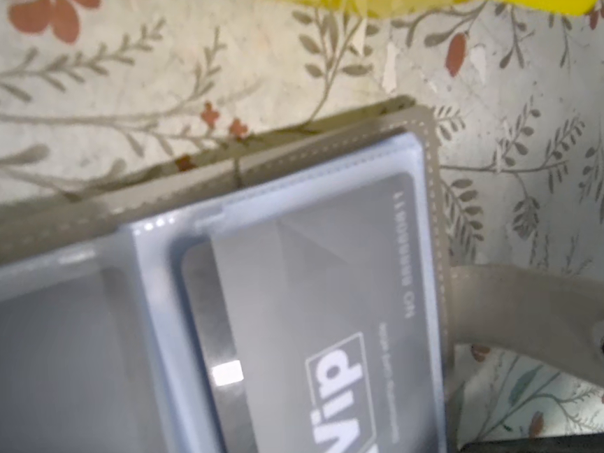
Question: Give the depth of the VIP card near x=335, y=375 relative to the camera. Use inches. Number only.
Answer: 4

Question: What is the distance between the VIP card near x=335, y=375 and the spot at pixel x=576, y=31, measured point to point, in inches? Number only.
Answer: 6

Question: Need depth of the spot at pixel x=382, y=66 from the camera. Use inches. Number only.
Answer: 5

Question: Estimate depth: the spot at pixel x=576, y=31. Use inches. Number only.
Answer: 7

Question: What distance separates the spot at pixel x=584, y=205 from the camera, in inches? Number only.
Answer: 8

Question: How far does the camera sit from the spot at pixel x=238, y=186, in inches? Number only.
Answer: 3

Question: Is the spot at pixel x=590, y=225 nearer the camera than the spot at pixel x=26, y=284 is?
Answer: no

